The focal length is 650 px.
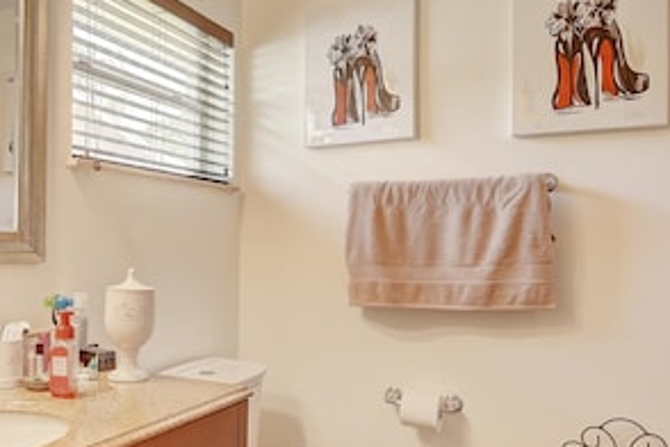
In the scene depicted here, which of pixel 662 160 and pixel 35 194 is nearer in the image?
pixel 35 194

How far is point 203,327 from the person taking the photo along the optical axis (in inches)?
90.1

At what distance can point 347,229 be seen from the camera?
2.33 meters

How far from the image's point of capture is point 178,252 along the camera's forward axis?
216 cm

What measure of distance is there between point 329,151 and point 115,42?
2.91 feet

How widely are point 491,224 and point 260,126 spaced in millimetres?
951

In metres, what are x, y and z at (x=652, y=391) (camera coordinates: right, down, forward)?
(0.91, 0.50, 2.11)

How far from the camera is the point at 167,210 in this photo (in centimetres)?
211

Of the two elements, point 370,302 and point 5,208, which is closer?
point 5,208

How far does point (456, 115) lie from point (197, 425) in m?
1.45

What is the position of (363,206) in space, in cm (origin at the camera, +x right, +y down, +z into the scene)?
(8, -6, 231)

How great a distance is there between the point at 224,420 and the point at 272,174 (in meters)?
1.29

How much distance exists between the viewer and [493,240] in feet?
7.06

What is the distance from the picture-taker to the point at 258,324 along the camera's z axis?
2.52 metres

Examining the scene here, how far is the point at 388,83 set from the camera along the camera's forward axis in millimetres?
2377

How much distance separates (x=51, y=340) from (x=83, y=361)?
0.48ft

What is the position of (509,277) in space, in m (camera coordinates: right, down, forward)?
(0.51, 0.17, 2.13)

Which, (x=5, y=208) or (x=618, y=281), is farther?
(x=618, y=281)

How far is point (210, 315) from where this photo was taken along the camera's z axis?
2.34 metres

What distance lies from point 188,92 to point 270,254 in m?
0.69

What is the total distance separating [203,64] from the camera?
2395 millimetres
